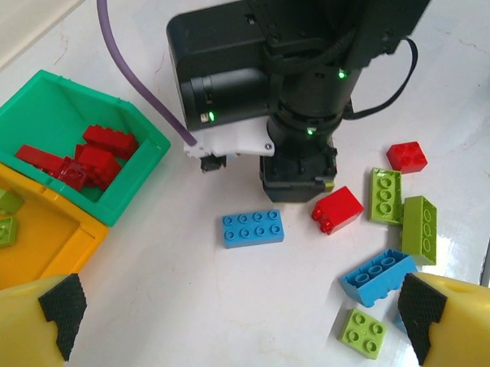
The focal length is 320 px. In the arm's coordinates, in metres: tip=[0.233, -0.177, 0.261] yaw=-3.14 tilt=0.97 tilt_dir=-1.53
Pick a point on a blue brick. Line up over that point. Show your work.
Blue brick: pixel (245, 229)
Going straight down, the gripper lands at: (257, 334)
Error right in the picture ≈ -0.008 m
Error up in the picture ≈ 0.098 m
Picture right, in the arm's axes = (cos(yaw), sin(yaw)) = (cos(-3.14), sin(-3.14)) = (-1.000, -0.002)
Picture up, in the arm's axes = (-sin(yaw), cos(yaw)) = (0.002, -1.000)
Move = error right × picture right + error up × picture up = -0.008 × (-1.000, -0.002) + 0.098 × (0.002, -1.000) = (0.008, -0.098) m
New position = tip + move = (0.233, -0.177) + (0.008, -0.098) = (0.241, -0.275) m
Distance to move = √(0.008² + (-0.098)²) = 0.098 m
Lined up before the move (within 0.02 m)? 0.098 ≥ 0.02, so no
